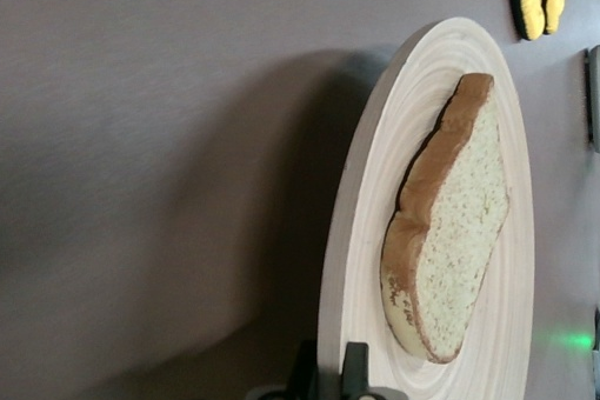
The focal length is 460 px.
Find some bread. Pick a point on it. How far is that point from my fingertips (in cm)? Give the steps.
Where the fingertips would meet: pixel (332, 385), depth: about 16.4 cm
Bread: pixel (447, 220), depth: about 22.3 cm
Forward = object depth - fingertip depth = 22.3 - 16.4 = 5.9 cm
Right of the fingertips: about 5.2 cm
Down from the fingertips: about -5.9 cm
Straight-line distance = sqrt(forward^2 + right^2 + down^2) = sqrt(5.9^2 + 5.2^2 + (-5.9)^2) = 9.8 cm
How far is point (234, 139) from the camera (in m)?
0.18
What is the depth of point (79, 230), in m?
0.13
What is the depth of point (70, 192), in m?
0.13
